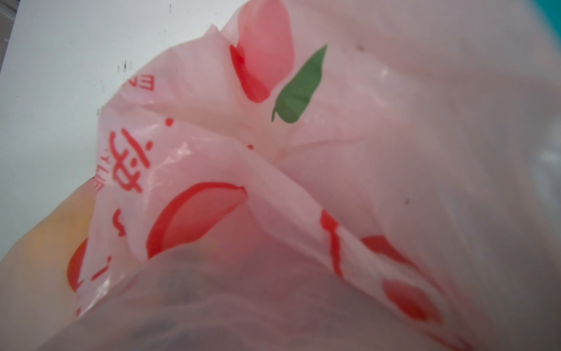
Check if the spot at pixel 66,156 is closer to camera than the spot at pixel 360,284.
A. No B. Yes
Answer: A
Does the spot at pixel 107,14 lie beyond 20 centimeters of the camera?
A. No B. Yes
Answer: B
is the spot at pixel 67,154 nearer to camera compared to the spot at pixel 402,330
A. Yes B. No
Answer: B
